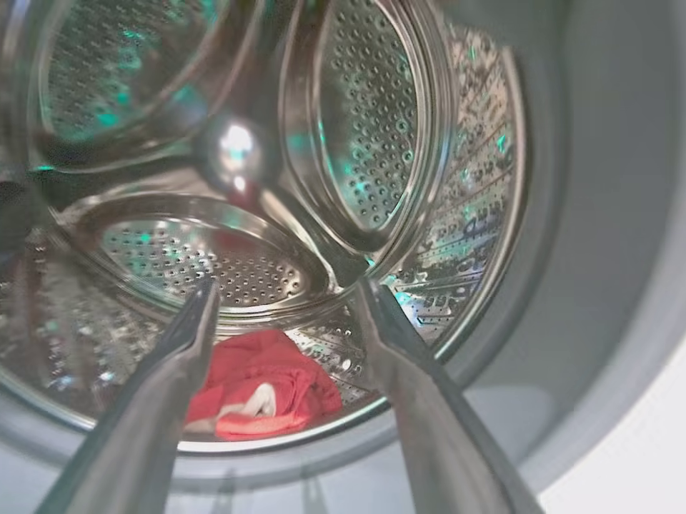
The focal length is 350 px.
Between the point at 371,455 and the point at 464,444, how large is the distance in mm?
164

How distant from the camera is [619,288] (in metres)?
0.13

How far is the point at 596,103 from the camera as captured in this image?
118mm

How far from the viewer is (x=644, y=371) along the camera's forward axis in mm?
148

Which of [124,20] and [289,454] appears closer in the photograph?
[289,454]

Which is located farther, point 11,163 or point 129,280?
point 129,280

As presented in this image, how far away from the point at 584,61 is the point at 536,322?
0.10m

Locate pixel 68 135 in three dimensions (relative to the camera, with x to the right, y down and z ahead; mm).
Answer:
(-304, -135, 347)

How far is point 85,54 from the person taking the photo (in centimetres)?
31.3

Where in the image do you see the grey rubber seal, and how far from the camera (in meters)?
(557, 286), 0.152 meters

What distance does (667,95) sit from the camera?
0.10 meters

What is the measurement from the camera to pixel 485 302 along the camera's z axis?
19.2cm

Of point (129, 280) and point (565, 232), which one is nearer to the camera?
point (565, 232)

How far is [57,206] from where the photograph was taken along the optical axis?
0.37m

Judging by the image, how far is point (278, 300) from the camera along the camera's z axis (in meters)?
0.52

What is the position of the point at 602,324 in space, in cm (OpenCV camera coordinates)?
(9.2, 2.4, 13.6)

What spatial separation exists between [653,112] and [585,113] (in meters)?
0.02

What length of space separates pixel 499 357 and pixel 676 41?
133mm
